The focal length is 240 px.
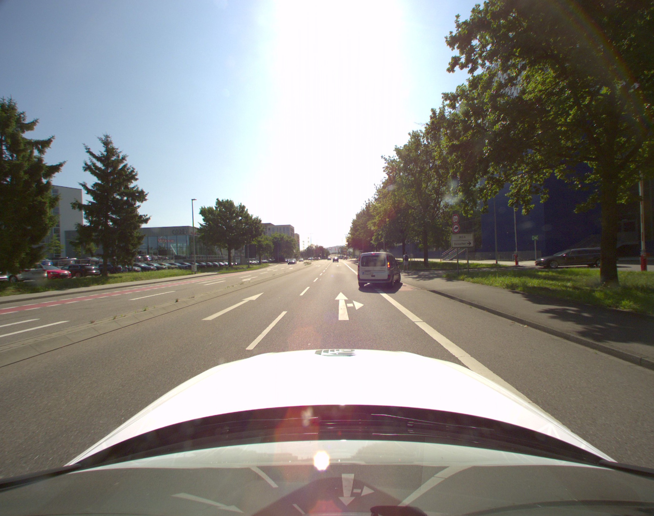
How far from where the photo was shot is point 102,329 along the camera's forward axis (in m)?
5.14

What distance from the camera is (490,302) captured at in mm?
7126

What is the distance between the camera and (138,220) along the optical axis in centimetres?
2366

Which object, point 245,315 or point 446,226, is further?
point 446,226

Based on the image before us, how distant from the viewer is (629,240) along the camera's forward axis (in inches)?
1004

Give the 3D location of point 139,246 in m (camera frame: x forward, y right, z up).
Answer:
(25.06, -19.62, 1.07)

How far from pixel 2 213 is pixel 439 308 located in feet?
79.0

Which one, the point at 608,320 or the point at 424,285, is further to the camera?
the point at 424,285

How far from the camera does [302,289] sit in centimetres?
1192

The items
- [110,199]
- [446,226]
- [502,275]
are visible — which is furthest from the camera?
[446,226]

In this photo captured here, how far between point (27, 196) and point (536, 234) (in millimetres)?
44527

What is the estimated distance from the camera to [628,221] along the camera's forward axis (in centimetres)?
2639

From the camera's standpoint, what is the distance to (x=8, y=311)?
367 inches

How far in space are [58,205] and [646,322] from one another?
1108 inches

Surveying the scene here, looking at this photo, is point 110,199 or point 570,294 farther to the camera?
point 110,199

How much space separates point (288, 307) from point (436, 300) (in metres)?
4.95

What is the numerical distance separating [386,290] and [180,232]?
237 feet

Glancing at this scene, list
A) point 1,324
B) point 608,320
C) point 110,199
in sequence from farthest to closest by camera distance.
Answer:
1. point 110,199
2. point 1,324
3. point 608,320

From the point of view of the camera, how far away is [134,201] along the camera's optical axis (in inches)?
940

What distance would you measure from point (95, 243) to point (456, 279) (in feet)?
96.7

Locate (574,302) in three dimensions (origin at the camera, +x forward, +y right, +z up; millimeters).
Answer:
(6583, 6534, -1227)

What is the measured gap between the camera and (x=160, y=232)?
222ft

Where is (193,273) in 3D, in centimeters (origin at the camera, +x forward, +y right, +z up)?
(3285, -1848, -222)
